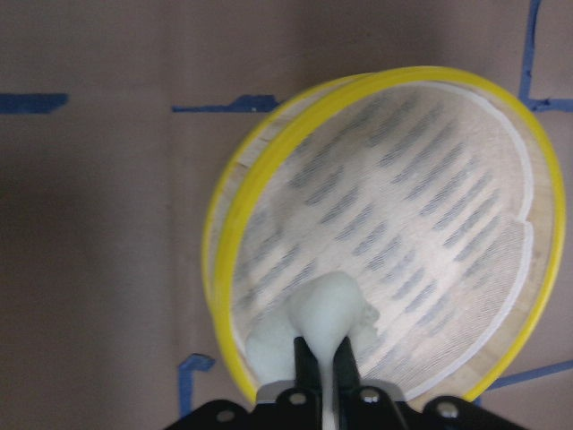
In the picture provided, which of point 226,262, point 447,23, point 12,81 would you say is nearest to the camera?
point 226,262

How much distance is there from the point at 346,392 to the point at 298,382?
15mm

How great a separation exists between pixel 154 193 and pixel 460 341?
22.8 centimetres

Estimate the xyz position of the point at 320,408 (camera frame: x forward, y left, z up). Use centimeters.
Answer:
(11.4, -0.9, -5.3)

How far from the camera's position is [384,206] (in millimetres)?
268

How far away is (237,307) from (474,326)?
0.17 metres

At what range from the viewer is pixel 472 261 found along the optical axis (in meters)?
0.29

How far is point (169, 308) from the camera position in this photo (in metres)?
0.26

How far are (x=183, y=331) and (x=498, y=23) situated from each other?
295mm

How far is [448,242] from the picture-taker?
285 mm

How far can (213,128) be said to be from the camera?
0.792ft

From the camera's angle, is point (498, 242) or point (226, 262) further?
point (498, 242)

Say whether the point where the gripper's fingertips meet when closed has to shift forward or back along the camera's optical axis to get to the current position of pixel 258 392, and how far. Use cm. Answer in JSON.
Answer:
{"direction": "back", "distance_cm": 4.0}

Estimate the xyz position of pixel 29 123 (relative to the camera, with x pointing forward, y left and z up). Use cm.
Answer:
(21.2, 13.3, 4.8)

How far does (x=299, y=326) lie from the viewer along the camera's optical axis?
153 millimetres

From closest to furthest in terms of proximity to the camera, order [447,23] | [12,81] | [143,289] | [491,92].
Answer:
[12,81]
[491,92]
[143,289]
[447,23]

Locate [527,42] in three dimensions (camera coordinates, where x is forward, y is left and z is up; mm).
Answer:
(295, -170, 124)

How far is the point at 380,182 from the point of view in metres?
0.26

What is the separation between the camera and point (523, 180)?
0.874ft

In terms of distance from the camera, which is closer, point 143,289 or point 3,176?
point 3,176

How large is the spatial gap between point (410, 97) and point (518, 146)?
0.251 feet

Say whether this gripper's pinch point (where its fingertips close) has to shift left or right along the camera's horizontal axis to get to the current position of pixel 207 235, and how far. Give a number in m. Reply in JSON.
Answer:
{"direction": "left", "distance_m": 0.061}

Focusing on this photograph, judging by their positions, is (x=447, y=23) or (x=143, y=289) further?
(x=447, y=23)

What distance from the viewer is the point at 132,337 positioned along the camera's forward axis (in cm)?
25.6

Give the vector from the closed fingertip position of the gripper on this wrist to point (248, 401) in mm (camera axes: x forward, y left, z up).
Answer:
(130, 41, -72)

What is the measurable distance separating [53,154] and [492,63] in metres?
0.29

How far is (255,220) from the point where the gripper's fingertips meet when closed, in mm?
109
